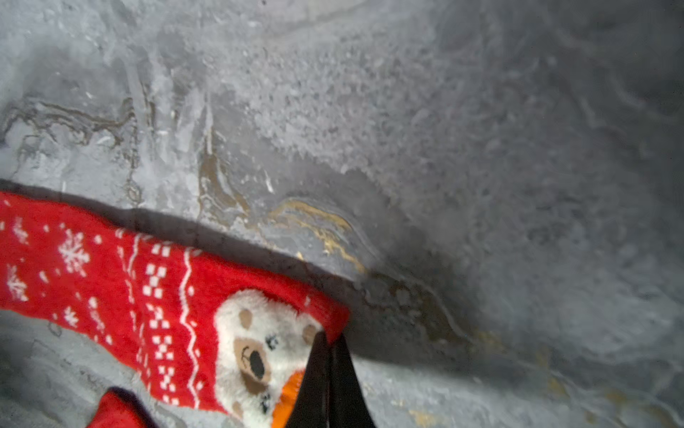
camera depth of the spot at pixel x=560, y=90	6.4 cm
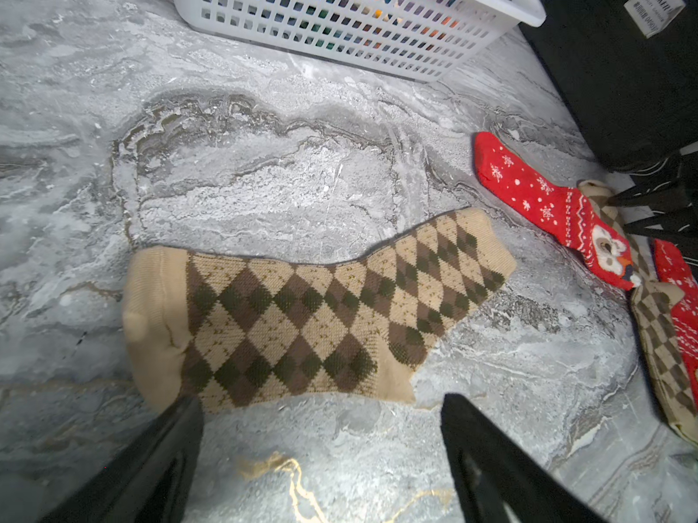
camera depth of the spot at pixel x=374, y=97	29.3 cm
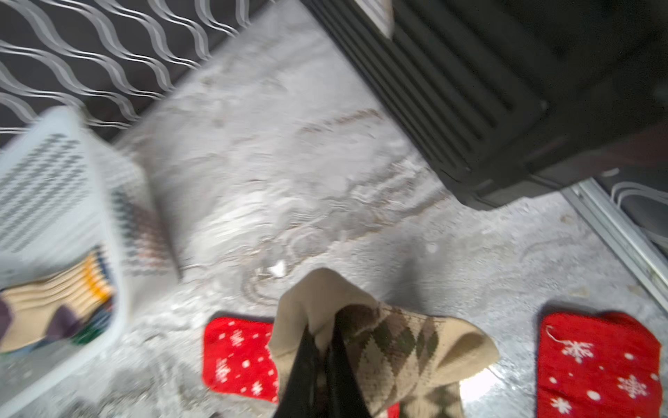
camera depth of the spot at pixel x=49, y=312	30.2 cm
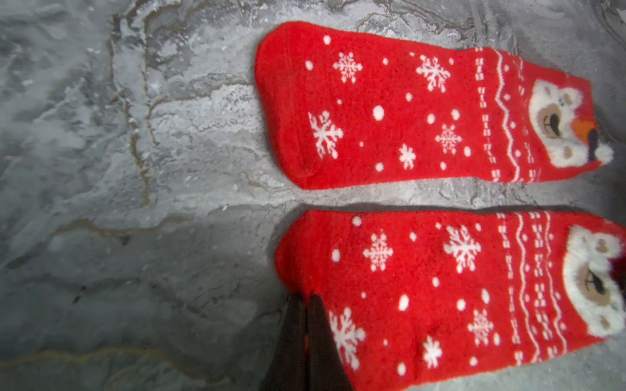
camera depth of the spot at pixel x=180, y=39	10.3 cm
